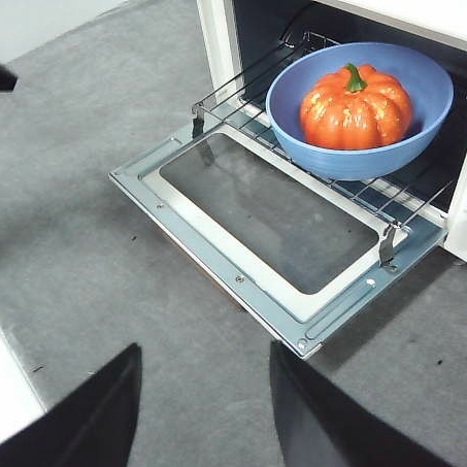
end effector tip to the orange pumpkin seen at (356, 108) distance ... 27.2 centimeters
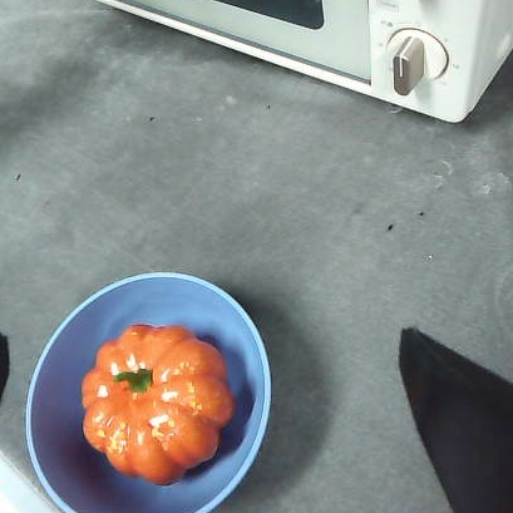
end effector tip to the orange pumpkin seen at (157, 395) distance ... 18.2 centimeters
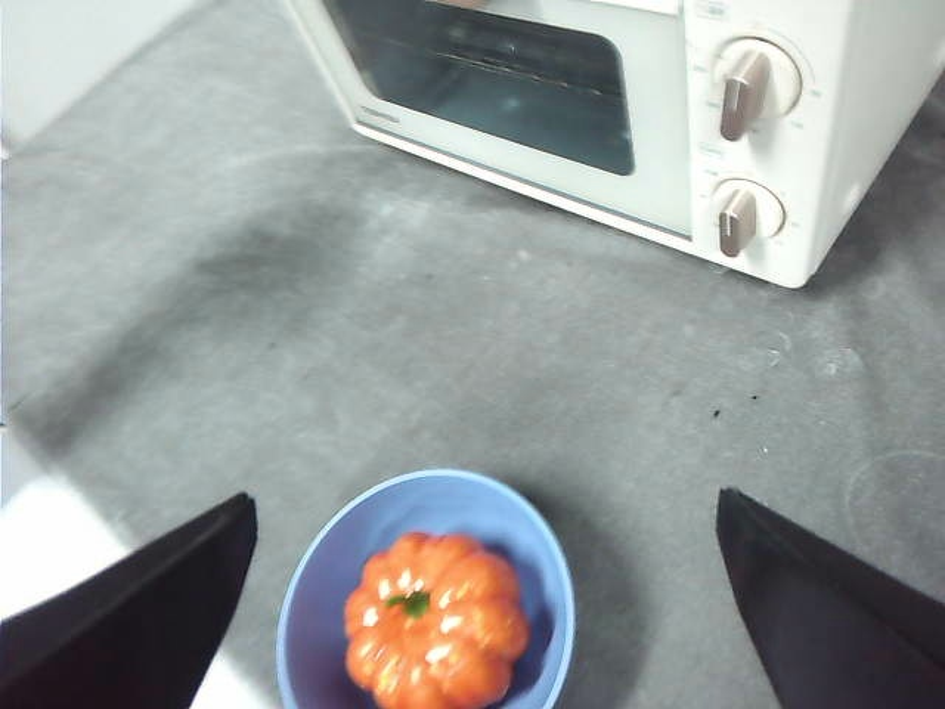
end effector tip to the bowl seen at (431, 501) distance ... 22.6 centimeters
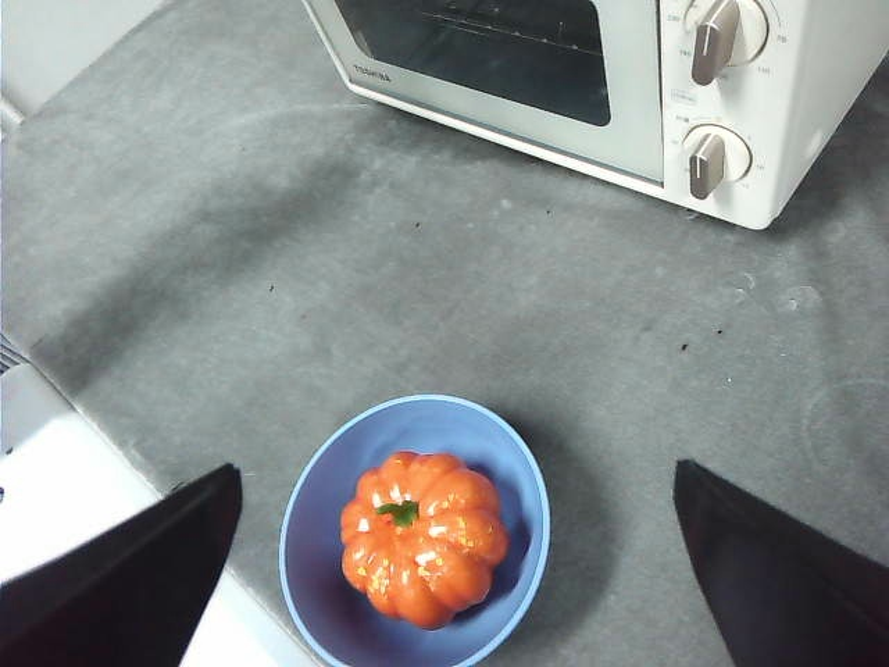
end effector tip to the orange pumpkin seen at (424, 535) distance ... 18.1 centimeters
